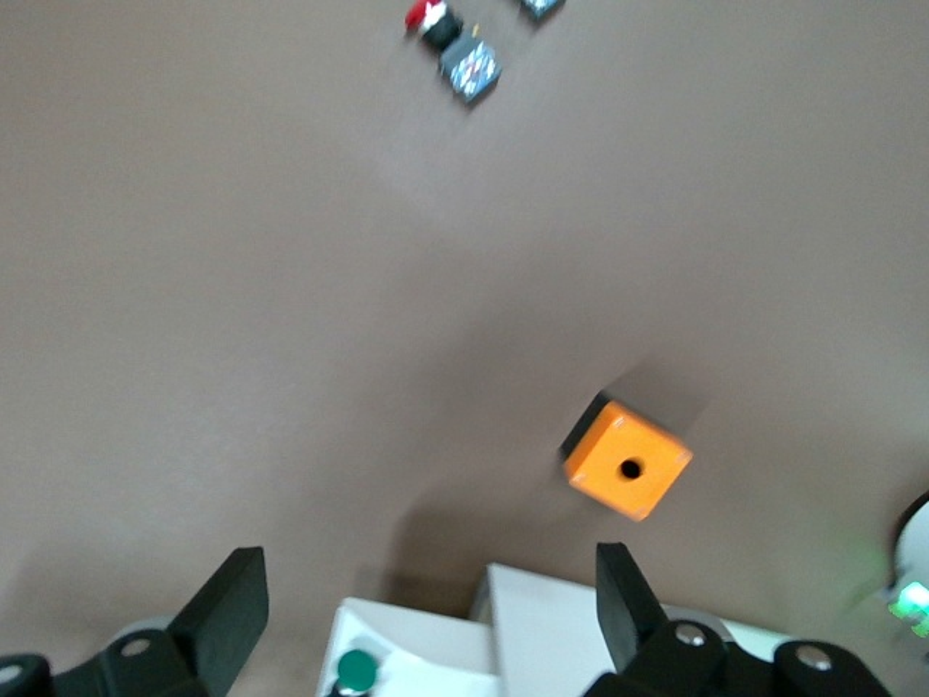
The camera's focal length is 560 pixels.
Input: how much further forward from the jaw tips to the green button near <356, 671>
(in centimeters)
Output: approximately 29.1cm
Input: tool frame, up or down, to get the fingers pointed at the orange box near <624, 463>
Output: down
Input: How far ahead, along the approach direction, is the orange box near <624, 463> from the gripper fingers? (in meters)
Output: approximately 0.317m
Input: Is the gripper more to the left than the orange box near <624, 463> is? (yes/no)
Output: yes
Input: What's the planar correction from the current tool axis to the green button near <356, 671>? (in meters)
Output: 0.083m left, then 0.253m down
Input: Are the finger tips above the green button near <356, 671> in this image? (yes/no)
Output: yes
